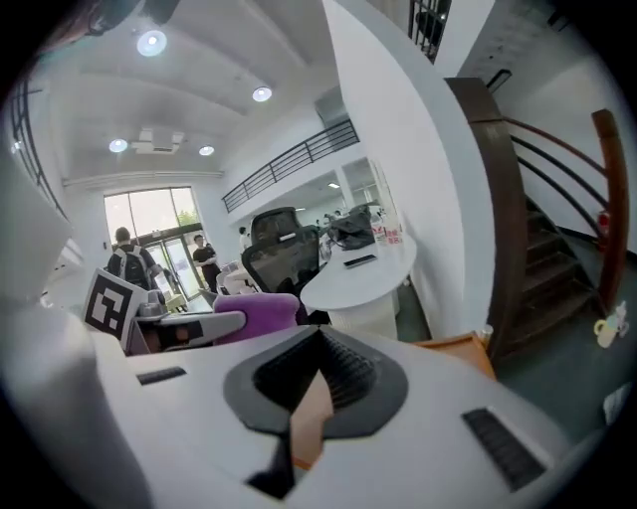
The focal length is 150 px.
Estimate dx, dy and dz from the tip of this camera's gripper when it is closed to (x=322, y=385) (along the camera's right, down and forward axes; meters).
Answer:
(0.012, 0.240, 0.163)

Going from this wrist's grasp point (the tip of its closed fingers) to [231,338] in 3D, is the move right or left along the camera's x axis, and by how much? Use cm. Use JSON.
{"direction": "left", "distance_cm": 10.0}

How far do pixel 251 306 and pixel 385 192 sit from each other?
1729 millimetres

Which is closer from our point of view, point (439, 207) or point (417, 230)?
point (439, 207)

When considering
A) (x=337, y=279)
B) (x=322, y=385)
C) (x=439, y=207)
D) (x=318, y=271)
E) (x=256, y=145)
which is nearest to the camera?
(x=322, y=385)

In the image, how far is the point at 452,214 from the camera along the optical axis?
327 mm

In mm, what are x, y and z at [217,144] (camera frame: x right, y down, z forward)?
(-3832, -4030, 4240)

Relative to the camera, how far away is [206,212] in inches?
185.49

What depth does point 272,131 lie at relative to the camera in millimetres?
3902

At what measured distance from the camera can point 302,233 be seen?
0.856m

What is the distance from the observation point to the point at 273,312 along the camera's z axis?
17.9 cm

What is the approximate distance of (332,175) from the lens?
157.53 inches

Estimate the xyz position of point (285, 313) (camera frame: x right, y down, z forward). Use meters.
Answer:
(-0.046, 0.079, 0.185)

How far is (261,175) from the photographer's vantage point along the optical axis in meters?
4.474

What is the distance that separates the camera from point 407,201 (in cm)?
85.6

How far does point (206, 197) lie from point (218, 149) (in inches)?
76.15

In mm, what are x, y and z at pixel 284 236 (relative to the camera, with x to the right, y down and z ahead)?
(-186, -85, 756)

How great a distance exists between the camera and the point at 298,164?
13.293ft

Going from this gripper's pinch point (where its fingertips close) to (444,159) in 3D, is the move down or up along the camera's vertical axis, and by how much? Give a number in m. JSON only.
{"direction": "up", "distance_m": 0.281}

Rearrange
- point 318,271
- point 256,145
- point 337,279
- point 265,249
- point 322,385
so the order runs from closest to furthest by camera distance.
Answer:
point 322,385 < point 337,279 < point 265,249 < point 318,271 < point 256,145

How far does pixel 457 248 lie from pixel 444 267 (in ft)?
0.572

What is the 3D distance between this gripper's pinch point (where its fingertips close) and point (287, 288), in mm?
815

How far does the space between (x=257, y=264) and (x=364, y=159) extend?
398.4 centimetres

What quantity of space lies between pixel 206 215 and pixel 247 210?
1587mm

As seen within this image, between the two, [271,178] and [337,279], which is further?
[271,178]

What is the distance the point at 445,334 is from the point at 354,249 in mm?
678

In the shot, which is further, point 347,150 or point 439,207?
point 347,150
